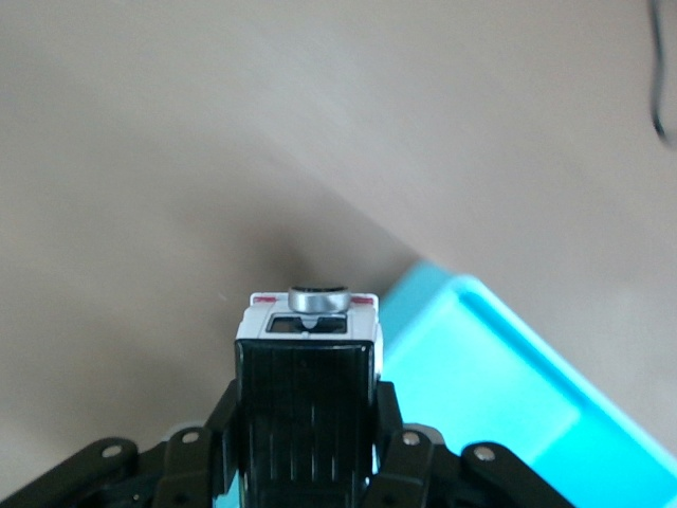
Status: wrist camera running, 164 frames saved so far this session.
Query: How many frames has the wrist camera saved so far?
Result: 164 frames
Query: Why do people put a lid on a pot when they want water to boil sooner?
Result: The lid traps heat and steam, so the water warms up faster.
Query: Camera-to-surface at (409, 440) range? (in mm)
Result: 114mm, roughly.
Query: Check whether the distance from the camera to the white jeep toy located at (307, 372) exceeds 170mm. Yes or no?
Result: no
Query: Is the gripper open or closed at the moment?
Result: Closed
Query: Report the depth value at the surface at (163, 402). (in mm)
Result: Roughly 363mm.
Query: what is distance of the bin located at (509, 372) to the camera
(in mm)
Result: 370mm.
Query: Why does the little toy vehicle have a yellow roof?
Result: Its roof is black, not yellow.
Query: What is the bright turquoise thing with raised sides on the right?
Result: Bin
